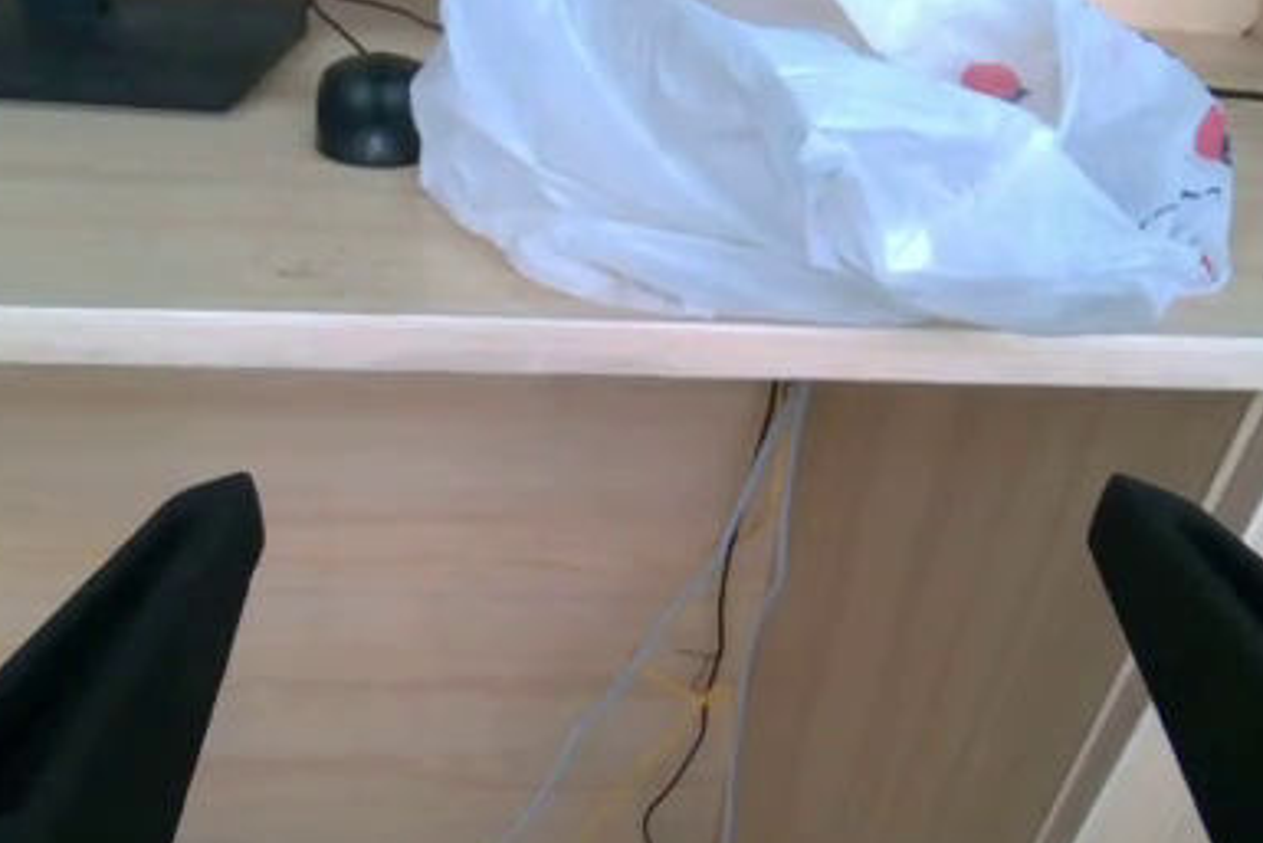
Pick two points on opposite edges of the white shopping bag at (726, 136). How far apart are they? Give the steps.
Actual size ≈ 28.8 cm
Endpoints: (424, 136), (1225, 136)
Size in pixels = 1225 - 424 = 801 px
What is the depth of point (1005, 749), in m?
0.543
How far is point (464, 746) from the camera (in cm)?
103.3
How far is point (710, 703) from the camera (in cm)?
100.4
